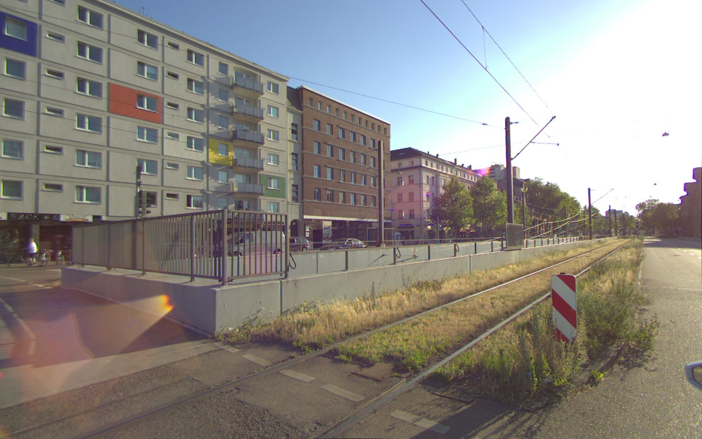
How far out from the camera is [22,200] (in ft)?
85.2

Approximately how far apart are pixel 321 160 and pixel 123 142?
2447 cm

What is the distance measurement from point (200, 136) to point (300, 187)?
46.6ft

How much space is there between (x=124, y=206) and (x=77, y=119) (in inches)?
356

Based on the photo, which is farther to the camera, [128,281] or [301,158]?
[301,158]

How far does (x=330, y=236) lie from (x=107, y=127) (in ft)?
94.3

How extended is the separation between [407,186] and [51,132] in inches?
2293

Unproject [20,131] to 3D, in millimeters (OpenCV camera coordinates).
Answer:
(-24139, -6294, 26064)

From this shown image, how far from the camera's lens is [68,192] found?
28.0m

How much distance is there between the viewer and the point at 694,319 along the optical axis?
6.24 metres

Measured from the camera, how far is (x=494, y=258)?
15.9m

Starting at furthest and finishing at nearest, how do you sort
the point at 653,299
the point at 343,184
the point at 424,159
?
the point at 424,159
the point at 343,184
the point at 653,299

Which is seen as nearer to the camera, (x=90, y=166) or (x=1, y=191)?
(x=1, y=191)

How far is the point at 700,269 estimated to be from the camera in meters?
14.9

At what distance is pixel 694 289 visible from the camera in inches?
380

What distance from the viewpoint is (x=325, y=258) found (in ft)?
61.8

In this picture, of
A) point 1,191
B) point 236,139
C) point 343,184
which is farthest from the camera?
point 343,184

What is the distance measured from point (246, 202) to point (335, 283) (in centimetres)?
3655

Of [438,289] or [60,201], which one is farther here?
[60,201]

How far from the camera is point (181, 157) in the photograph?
3497 centimetres

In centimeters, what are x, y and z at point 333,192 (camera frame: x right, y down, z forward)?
(-284, -407, 5185)

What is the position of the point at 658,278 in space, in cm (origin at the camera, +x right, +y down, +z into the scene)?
(981, 175, 1158)

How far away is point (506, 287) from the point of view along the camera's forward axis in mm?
9745
